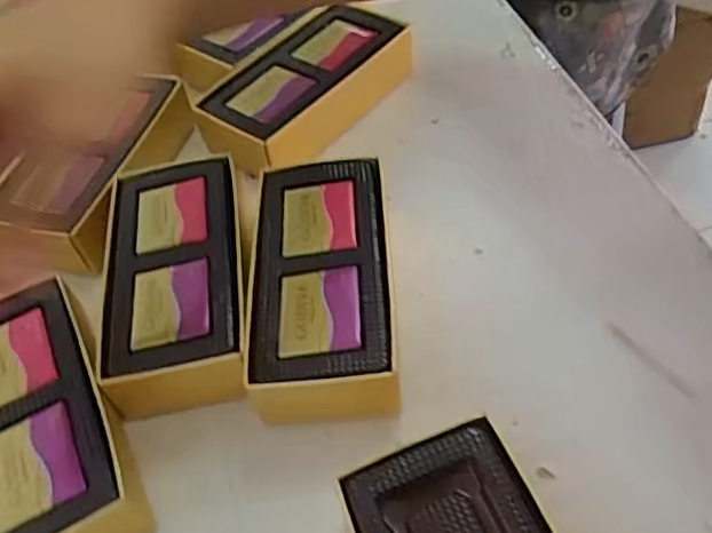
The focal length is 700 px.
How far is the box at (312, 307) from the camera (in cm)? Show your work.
Edges: (305, 164), (325, 420)
Actual size ≈ 10.7 cm
Apparent size = √((325 - 305)² + (420 - 164)²) = 257 px
Depth = focal length · actual size / apparent size = 700 · 10.7 / 257 = 29.1 cm
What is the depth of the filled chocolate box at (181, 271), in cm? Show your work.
Edges: (172, 163), (171, 412)
Actual size ≈ 10.8 cm
Apparent size = √((172 - 171)² + (412 - 163)²) = 249 px
Depth = focal length · actual size / apparent size = 700 · 10.8 / 249 = 30.4 cm
